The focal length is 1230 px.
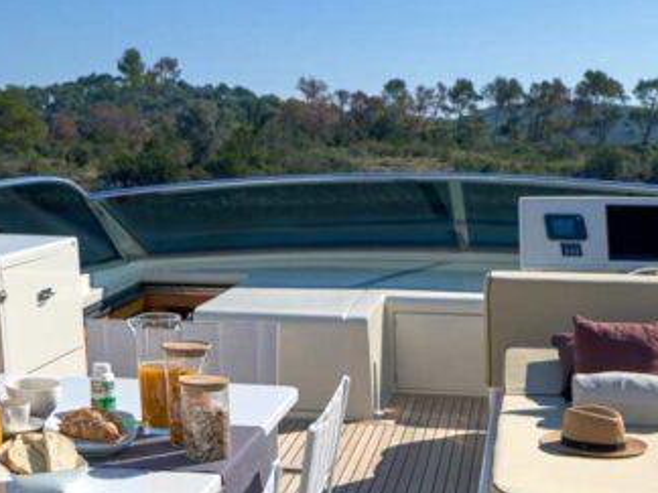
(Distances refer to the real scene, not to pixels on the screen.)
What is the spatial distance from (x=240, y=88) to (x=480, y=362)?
8.21m

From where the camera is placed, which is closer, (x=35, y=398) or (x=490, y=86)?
(x=35, y=398)

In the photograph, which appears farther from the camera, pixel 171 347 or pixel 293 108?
pixel 293 108

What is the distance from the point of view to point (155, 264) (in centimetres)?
710

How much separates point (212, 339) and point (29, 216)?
12.5 feet

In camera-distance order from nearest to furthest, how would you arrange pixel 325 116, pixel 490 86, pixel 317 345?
1. pixel 317 345
2. pixel 325 116
3. pixel 490 86

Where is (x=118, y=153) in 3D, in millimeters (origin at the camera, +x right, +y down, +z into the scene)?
(-1376, -601, 8052)

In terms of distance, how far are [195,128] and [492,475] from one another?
8834mm

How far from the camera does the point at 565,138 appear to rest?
1220 cm

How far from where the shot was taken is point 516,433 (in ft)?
12.4

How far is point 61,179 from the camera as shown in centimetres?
664

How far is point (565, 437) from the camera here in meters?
3.66

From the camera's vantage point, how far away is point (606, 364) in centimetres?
422

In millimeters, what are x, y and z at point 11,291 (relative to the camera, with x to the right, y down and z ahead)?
(-1252, 175, 4780)

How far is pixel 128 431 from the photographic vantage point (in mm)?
2334

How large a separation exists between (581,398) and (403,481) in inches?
32.7

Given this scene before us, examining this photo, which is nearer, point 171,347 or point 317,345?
point 171,347

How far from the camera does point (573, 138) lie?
12161 mm

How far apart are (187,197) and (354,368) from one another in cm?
228

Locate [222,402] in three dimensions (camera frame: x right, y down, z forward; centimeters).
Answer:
(-20, 29, 227)

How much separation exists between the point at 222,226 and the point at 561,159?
16.3 ft

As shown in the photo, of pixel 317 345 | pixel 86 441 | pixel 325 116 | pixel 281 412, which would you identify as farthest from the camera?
pixel 325 116

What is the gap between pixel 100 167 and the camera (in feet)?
25.3
